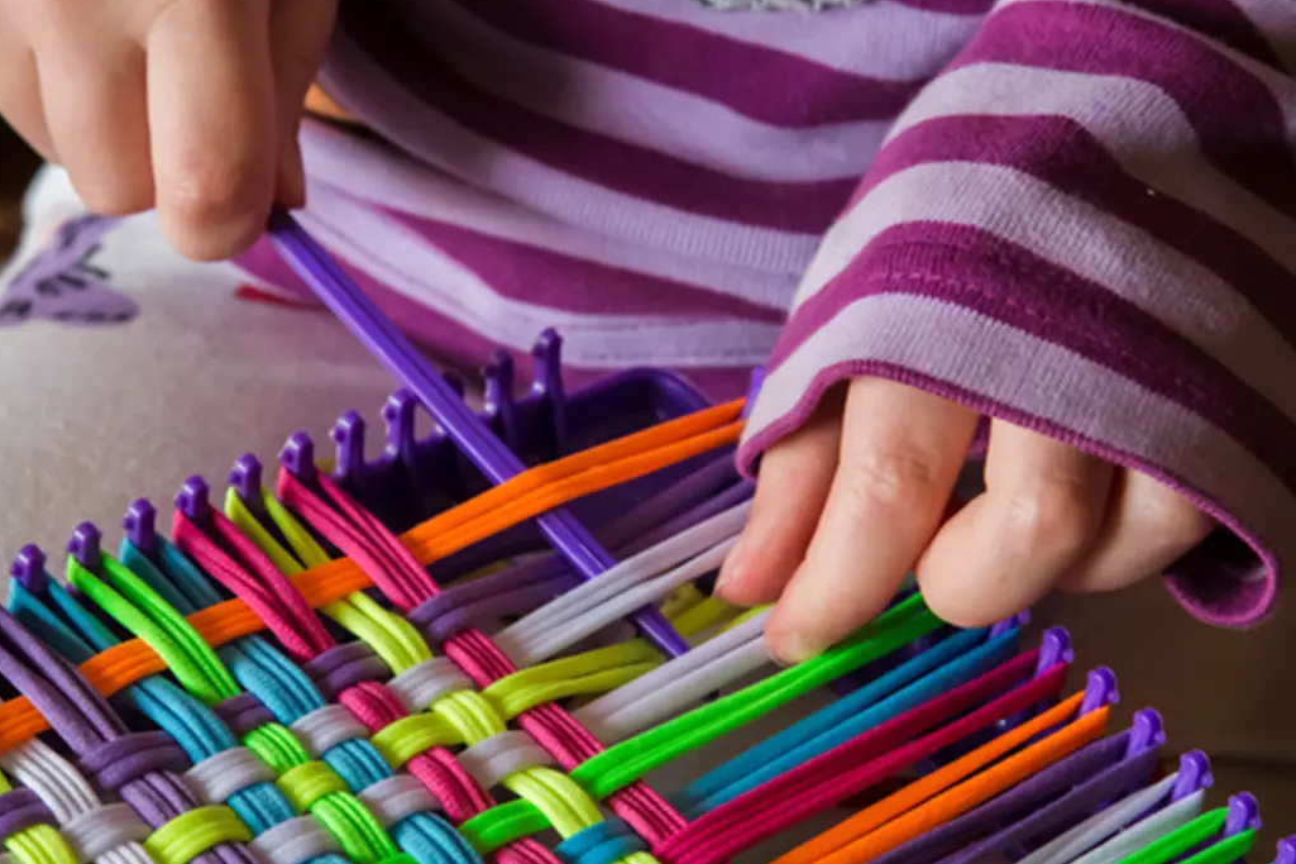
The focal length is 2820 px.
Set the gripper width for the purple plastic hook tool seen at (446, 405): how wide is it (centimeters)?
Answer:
0.5 centimeters
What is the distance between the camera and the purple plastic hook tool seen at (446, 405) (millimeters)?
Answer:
481 millimeters
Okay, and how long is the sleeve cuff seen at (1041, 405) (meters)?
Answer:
0.084 meters
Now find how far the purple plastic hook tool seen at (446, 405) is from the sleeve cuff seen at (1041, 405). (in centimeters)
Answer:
10.4 centimeters
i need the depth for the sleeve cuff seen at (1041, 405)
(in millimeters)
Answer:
434 millimeters
